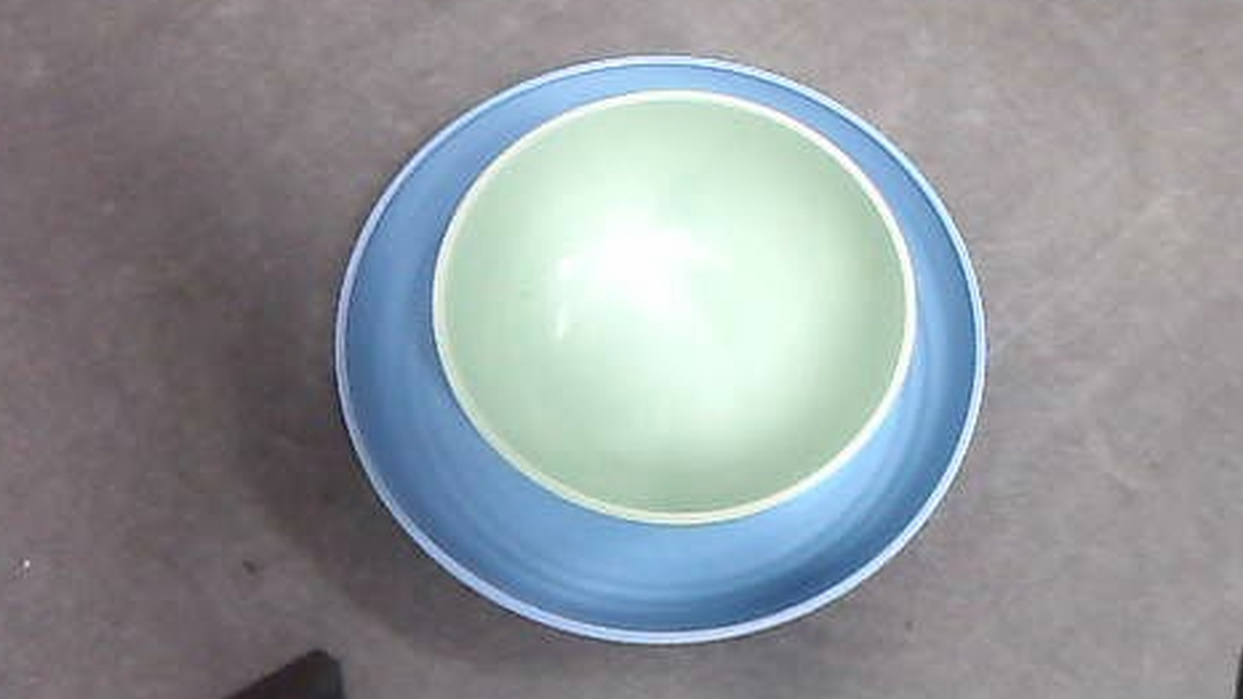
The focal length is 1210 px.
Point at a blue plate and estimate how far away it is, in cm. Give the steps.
Location: (582, 572)
Edges: (337, 349), (982, 349)
Apparent size = 982 - 337 = 645 px
Actual size ≈ 20.1 cm
Depth = focal length · actual size / apparent size = 1210 · 20.1 / 645 = 37.7 cm
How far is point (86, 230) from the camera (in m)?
0.40
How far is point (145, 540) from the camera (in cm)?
36.4
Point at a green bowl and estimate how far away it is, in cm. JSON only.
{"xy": [673, 281], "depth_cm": 40.4}
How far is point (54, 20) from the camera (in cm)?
42.9
